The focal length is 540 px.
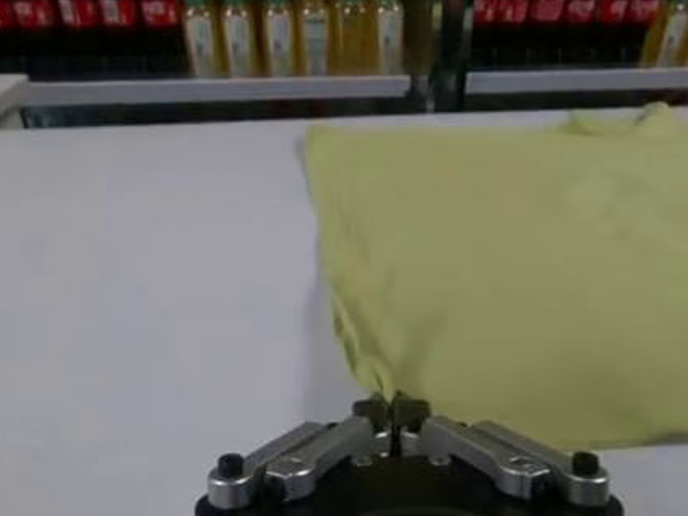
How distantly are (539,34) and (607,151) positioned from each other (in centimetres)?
71.0

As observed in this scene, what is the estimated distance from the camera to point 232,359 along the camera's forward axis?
0.270 metres

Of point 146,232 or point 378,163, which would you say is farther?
point 378,163

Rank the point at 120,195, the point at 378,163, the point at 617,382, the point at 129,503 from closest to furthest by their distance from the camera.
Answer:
the point at 129,503, the point at 617,382, the point at 120,195, the point at 378,163

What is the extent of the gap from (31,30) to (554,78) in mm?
1011

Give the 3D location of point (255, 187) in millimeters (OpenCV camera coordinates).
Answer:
(-73, -58, 448)

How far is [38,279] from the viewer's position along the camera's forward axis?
1.082ft

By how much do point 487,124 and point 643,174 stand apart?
181 mm

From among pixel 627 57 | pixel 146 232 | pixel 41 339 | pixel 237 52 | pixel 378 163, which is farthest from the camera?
pixel 627 57

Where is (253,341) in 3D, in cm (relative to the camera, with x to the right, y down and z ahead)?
(-4.7, 4.4, 28.3)

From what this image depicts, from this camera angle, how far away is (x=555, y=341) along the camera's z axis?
276mm

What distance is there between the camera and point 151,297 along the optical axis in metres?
0.315

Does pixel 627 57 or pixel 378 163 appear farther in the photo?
pixel 627 57

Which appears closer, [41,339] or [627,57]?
[41,339]

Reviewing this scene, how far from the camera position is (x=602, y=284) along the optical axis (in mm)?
323

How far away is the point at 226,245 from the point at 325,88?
779 mm

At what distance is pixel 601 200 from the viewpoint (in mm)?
427

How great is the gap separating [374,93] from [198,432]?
0.960 m

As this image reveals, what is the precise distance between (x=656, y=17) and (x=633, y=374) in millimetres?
1169

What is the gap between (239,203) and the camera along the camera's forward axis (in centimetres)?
42.2

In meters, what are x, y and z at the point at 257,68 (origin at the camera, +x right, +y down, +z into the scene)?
(-0.169, -0.368, 1.064)

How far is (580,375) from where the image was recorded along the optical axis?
255 mm

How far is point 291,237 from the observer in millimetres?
377
